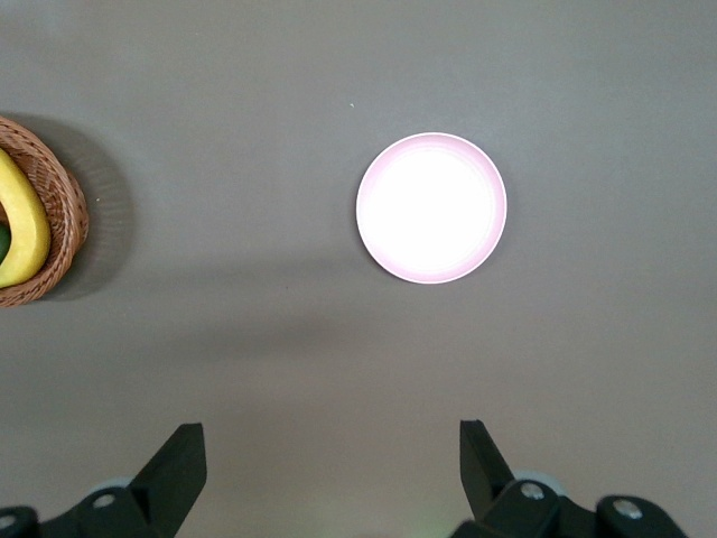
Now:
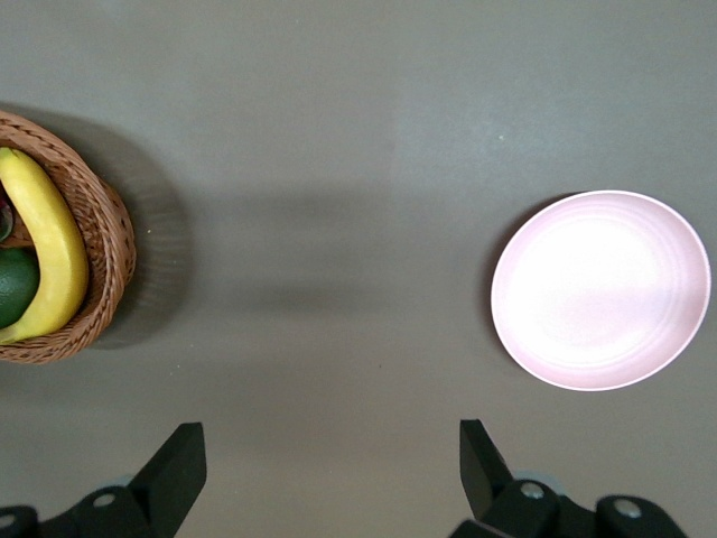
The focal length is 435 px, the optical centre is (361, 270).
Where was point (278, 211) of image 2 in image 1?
[196, 174]
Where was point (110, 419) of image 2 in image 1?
[75, 361]
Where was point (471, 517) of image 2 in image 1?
on the gripper
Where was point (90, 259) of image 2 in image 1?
[51, 224]
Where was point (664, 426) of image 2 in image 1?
[503, 310]
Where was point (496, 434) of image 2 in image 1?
[382, 332]
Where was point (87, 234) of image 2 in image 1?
[48, 205]
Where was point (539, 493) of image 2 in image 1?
on the gripper
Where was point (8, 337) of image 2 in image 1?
out of view
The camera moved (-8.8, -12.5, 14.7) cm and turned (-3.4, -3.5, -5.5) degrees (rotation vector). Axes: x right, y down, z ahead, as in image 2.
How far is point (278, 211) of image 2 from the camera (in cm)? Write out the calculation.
In image 1: (196, 174)
Lens distortion: small
Without the rotation = (196, 174) rotated by (3.4, 3.5, 5.5) degrees = (234, 135)
Parallax in y = 135 - 211 = -76 px
Pixels from centre = 135 - 270 = -135 px
Depth = (focal length * move down - pixels from centre * move ahead) / parallax = (435 * (-12.5) - (-135) * 14.7) / (-76) = (-5437.5 - (-1984.5)) / (-76) = -3453 / (-76) = 45.4 cm
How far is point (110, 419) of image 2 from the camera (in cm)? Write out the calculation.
In image 1: (75, 361)
Lens distortion: small
Without the rotation = (75, 361) rotated by (3.4, 3.5, 5.5) degrees = (108, 306)
Parallax in y = 306 - 419 = -113 px
Pixels from centre = 306 - 270 = 36 px
Depth = (focal length * move down - pixels from centre * move ahead) / parallax = (435 * (-12.5) - 36 * 14.7) / (-113) = (-5437.5 - 529.2) / (-113) = -5966.7 / (-113) = 52.8 cm
